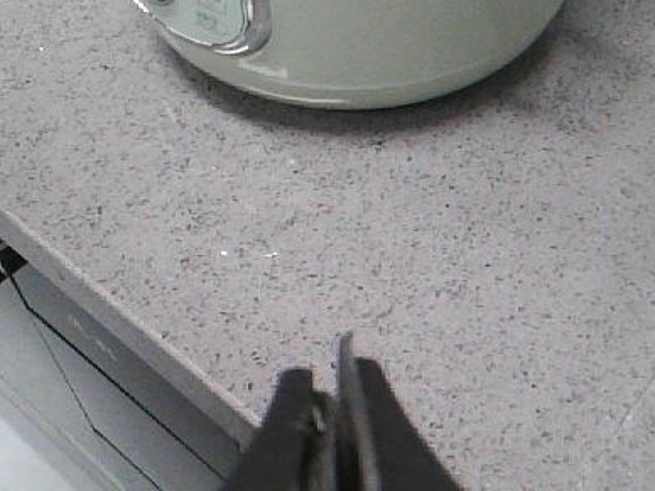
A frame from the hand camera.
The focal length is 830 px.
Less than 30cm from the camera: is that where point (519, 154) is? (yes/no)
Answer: No.
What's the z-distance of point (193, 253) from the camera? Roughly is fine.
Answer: 38cm.
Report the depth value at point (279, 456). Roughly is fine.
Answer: 9cm.
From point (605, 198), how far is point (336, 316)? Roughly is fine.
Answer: 14cm.
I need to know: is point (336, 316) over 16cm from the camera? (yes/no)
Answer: Yes.
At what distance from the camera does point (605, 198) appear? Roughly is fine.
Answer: 40cm.
